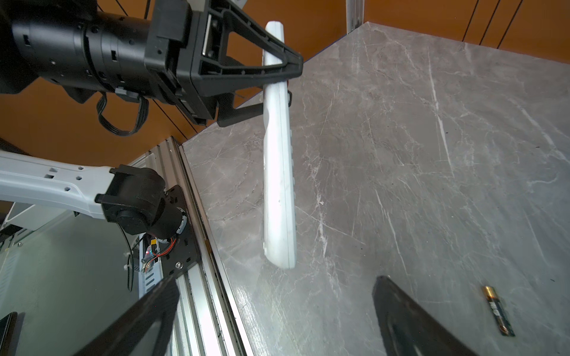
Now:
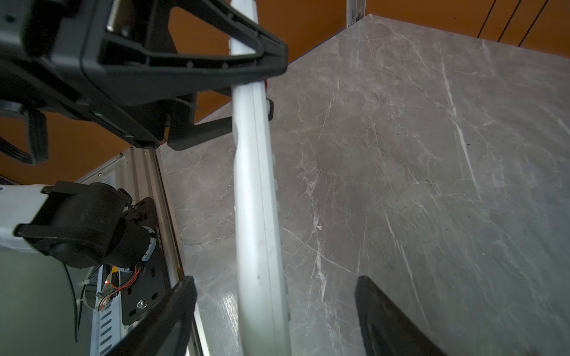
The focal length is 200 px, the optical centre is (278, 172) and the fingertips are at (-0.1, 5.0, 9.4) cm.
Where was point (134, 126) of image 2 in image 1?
[202, 108]
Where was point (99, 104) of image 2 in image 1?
[189, 95]
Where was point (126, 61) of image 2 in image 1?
[208, 71]
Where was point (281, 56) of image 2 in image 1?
[299, 64]
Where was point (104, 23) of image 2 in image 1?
[201, 51]
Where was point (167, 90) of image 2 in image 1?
[229, 87]
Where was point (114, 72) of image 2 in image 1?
[205, 78]
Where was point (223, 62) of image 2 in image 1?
[262, 70]
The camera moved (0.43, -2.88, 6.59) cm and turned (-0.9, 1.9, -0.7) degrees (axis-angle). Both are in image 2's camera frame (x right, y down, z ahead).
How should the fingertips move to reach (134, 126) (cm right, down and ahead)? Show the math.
Match in image 1: (202, 108)
Lens distortion: small
Without the rotation = (202, 108) rotated by (0.9, -1.9, 0.7) degrees = (195, 103)
Disparity in x = 195 - 134 = 61 px
Pixels from centre = 195 - 278 = -83 px
Depth = (focal length * move right - pixels from centre * move ahead) / disparity = (200 * 0.43 - (-83) * 6.59) / 61 = (86 - (-546.97)) / 61 = 632.97 / 61 = 10.4 cm
Right of the camera: about -7.4 cm
Down from the camera: about -2.2 cm
Offset = (right, down, depth) - fingertips = (-7.4, -2.2, 10.4) - (-0.1, 5.0, 9.4) = (-7.3, -7.2, 1.0) cm
If I closed now, would that point be between the fingertips? no
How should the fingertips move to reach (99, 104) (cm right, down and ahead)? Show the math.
Match in image 1: (189, 95)
Lens distortion: small
Without the rotation = (189, 95) rotated by (0.9, -1.9, 0.7) degrees = (181, 89)
Disparity in x = 181 - 99 = 82 px
Pixels from centre = 181 - 278 = -97 px
Depth = (focal length * move right - pixels from centre * move ahead) / disparity = (200 * 0.43 - (-97) * 6.59) / 82 = (86 - (-639.23)) / 82 = 725.23 / 82 = 8.8 cm
Right of the camera: about -7.9 cm
Down from the camera: about -2.8 cm
Offset = (right, down, depth) - fingertips = (-7.9, -2.8, 8.8) - (-0.1, 5.0, 9.4) = (-7.8, -7.8, -0.6) cm
If I closed now, would that point be between the fingertips? no
